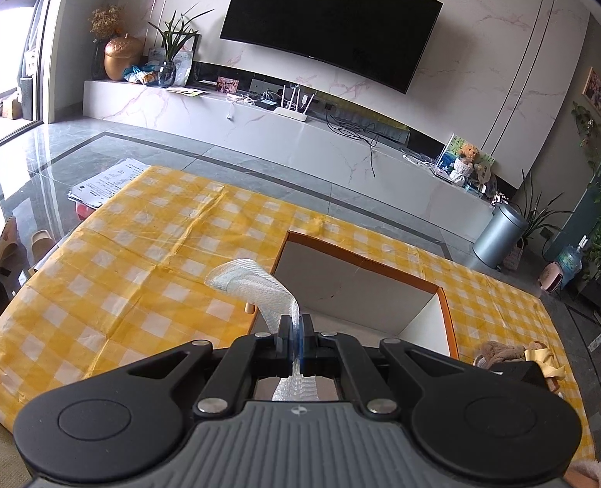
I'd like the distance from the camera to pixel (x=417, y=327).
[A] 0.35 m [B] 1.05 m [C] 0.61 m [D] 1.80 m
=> A
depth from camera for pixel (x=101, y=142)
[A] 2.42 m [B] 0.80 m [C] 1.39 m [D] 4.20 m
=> C
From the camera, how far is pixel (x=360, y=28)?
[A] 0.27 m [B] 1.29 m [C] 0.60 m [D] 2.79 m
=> B
